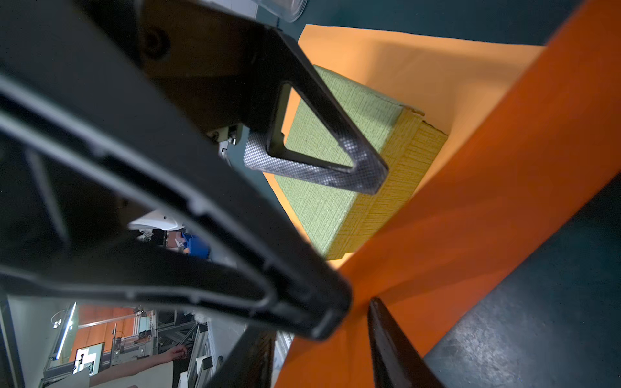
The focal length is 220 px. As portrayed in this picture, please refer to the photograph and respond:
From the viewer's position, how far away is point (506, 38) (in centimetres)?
16.4

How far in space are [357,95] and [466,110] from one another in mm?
91

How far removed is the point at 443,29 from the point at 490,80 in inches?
2.77

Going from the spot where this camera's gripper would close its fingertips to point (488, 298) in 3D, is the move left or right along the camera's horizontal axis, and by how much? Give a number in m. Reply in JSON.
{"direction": "right", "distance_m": 0.126}

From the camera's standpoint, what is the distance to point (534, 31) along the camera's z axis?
0.152 meters

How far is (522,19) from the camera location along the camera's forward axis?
15.8 centimetres

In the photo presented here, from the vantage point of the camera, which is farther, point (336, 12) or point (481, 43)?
point (336, 12)

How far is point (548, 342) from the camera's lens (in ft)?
0.434

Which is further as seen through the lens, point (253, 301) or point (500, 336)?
point (500, 336)

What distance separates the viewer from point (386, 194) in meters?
0.189

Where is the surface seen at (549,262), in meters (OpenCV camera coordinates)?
(0.148, 0.042, 0.135)

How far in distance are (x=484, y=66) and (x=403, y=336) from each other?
0.203 meters

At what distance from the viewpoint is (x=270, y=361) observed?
80 millimetres

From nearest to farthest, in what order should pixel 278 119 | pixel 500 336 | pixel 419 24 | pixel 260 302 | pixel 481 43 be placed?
pixel 260 302 → pixel 278 119 → pixel 500 336 → pixel 481 43 → pixel 419 24

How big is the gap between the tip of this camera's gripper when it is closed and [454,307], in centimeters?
11.4

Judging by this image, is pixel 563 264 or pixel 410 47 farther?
pixel 410 47

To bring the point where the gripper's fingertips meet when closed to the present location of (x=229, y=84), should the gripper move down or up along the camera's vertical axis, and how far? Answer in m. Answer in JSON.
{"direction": "up", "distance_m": 0.097}

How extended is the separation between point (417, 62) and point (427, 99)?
41 mm

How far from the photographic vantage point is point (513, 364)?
143 millimetres

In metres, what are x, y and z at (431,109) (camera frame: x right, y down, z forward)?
(0.111, -0.071, 0.202)

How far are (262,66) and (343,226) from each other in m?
0.127

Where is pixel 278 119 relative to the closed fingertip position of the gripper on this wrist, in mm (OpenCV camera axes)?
(-20, -88, 27)

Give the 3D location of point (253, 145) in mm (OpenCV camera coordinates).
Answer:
(-36, -26, 133)

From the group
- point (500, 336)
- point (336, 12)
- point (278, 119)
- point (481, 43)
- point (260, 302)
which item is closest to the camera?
point (260, 302)

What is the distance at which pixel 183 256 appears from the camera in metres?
0.077

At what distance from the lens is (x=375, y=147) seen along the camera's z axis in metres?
0.161

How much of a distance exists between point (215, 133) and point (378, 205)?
0.467 feet
